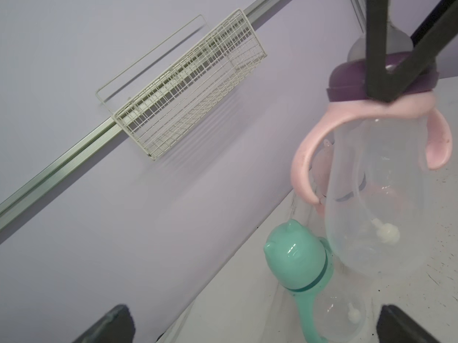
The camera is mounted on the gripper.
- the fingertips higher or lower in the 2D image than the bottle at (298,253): lower
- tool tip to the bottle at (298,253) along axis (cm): 14.5
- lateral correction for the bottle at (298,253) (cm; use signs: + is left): -4.3
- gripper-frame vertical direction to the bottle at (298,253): down
